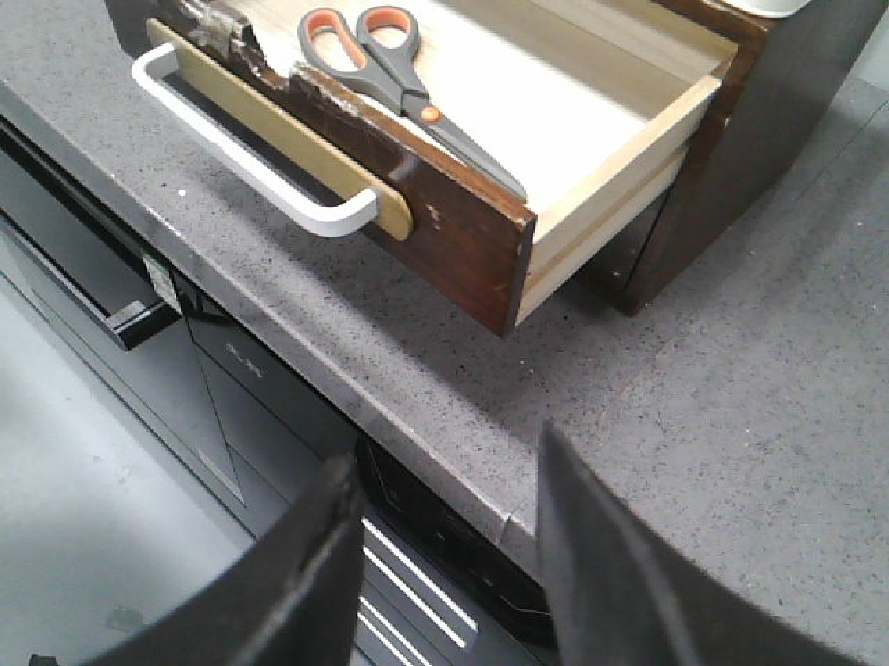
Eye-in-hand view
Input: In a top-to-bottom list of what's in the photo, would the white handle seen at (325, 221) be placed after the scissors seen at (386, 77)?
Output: yes
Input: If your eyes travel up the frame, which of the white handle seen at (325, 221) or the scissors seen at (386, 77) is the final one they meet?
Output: the scissors
